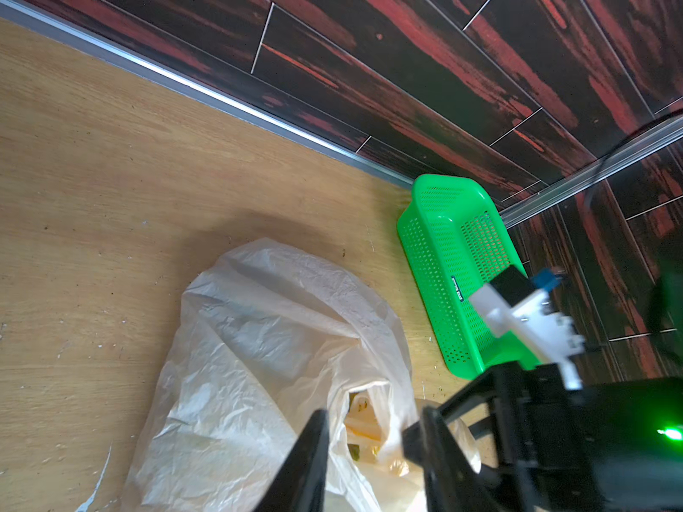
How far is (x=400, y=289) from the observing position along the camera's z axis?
0.511 metres

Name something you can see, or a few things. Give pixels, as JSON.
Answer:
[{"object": "green mesh basket", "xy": [446, 248]}]

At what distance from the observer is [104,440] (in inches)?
10.63

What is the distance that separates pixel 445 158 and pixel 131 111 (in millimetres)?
532

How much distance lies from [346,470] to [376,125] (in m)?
0.494

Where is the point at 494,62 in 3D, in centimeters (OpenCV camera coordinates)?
(23.2, -27.5, 41.7)

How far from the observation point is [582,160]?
0.613 m

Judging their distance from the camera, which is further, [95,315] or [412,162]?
[412,162]

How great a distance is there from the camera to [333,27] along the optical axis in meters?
0.382

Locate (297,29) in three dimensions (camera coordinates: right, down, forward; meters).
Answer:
(-0.054, -0.275, 0.385)

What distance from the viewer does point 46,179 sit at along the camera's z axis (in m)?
0.323

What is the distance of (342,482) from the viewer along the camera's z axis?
18.4 centimetres

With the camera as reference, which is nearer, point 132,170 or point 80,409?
point 80,409

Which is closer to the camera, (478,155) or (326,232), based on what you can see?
(326,232)

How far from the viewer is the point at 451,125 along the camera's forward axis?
52.3cm

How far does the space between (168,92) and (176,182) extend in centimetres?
13.6

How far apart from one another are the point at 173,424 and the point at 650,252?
81.6cm

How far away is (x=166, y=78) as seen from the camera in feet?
1.430
